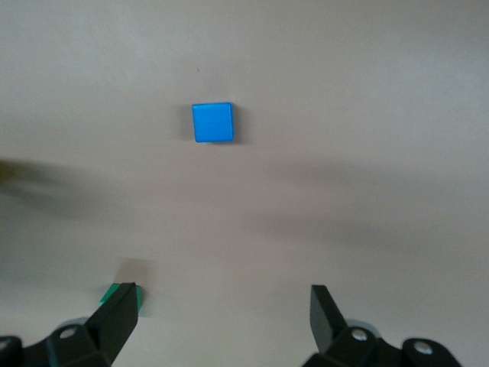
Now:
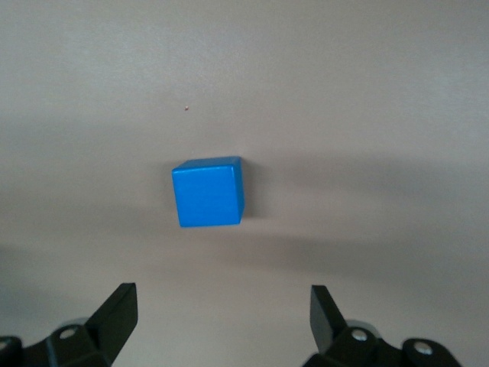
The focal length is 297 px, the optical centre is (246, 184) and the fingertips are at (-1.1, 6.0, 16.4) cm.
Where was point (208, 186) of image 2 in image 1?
[214, 115]
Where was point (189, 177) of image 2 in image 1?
[203, 110]
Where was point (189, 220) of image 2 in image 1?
[202, 137]
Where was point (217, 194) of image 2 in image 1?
[219, 120]
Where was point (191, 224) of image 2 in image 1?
[202, 140]
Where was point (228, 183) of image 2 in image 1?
[226, 114]
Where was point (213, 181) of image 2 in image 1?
[217, 112]
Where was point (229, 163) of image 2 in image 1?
[227, 102]
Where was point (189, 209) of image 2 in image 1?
[201, 129]
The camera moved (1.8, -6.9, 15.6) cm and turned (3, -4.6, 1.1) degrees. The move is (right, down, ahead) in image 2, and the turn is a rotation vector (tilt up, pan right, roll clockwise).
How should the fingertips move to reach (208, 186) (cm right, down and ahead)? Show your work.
Same point in image 1: (214, 115)
Lens distortion: small
With the camera's turn undone = (214, 115) rotated by (-3, 4.6, -1.1) degrees = (237, 132)
Disparity in y = 132 − 186 = -54 px
Pixels from centre = 132 − 184 = -52 px
Depth = (focal length × move down − pixels from centre × move ahead) / disparity = (297 × (-6.9) − (-52) × 15.6) / (-54) = (-2049.3 − (-811.2)) / (-54) = -1238.1 / (-54) = 22.9 cm
Right of the camera = (x − centre x) × depth / focal length = (208 − 246) × 22.9 / 297 = -2.9 cm
Down from the camera = (y − centre y) × depth / focal length = (186 − 184) × 22.9 / 297 = 0.2 cm
Offset = (right, down, depth) − fingertips = (-2.9, 0.2, 22.9) − (-1.1, 6.0, 16.4) = (-1.8, -5.8, 6.5) cm
Between the fingers? no
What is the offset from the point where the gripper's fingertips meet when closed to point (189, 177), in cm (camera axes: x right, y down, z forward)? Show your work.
Same point in image 1: (203, 110)
Lens distortion: small
With the camera's turn undone = (203, 110) rotated by (-3, 4.6, -1.1) degrees = (226, 127)
Disparity in y = 127 − 177 = -50 px
Pixels from centre = 127 − 184 = -57 px
Depth = (focal length × move down − pixels from centre × move ahead) / disparity = (297 × (-6.9) − (-57) × 15.6) / (-50) = (-2049.3 − (-889.2)) / (-50) = -1160.1 / (-50) = 23.2 cm
Right of the camera = (x − centre x) × depth / focal length = (189 − 246) × 23.2 / 297 = -4.5 cm
Down from the camera = (y − centre y) × depth / focal length = (177 − 184) × 23.2 / 297 = -0.5 cm
Offset = (right, down, depth) − fingertips = (-4.5, -0.5, 23.2) − (-1.1, 6.0, 16.4) = (-3.4, -6.5, 6.8) cm
Between the fingers? no
